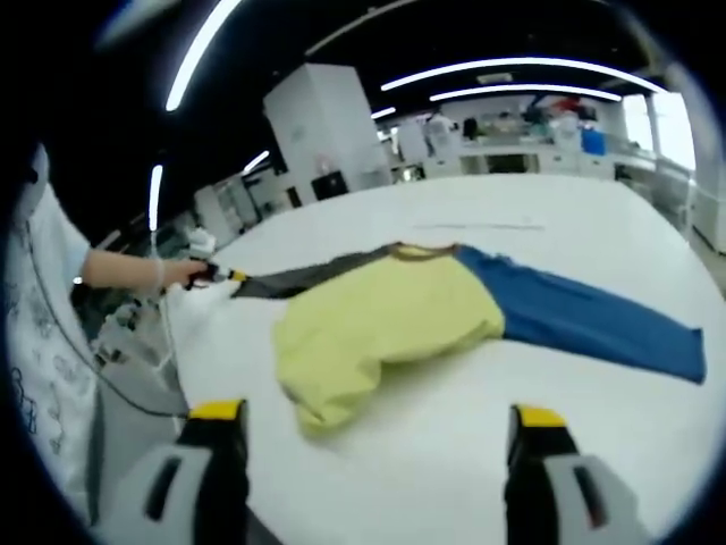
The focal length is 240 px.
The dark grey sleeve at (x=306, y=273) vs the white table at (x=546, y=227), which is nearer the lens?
Closer: the white table

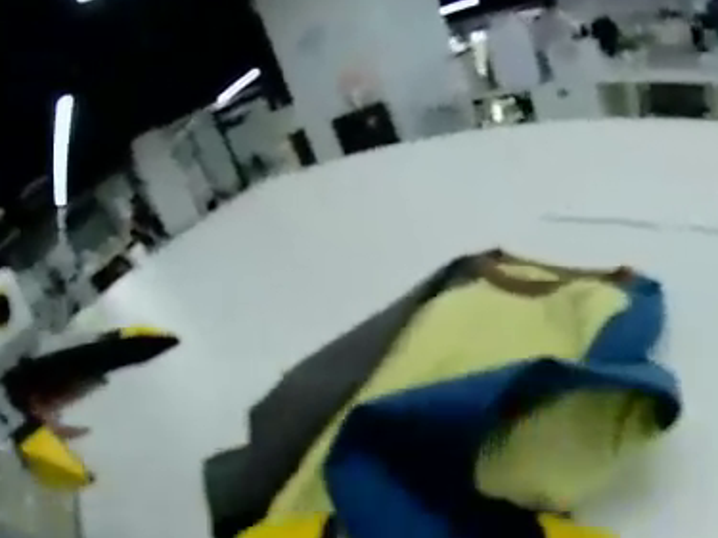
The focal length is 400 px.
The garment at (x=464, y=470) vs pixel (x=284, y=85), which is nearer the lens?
Closer: the garment at (x=464, y=470)

